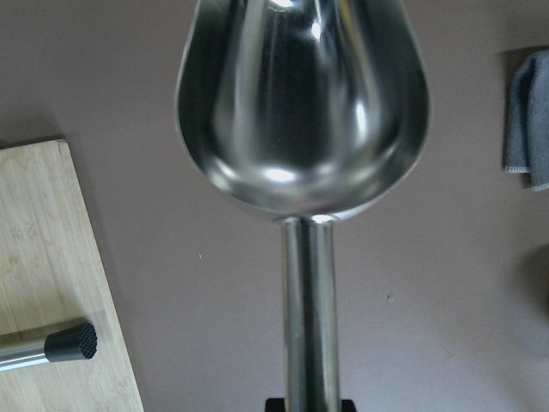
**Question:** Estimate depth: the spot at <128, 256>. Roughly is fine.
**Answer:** 38cm.

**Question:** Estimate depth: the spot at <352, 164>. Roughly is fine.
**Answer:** 12cm.

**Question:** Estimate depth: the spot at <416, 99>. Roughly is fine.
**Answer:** 14cm.

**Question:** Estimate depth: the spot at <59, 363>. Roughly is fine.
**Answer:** 38cm.

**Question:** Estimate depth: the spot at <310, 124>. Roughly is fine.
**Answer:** 12cm.

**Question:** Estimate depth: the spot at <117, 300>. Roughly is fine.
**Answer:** 39cm.

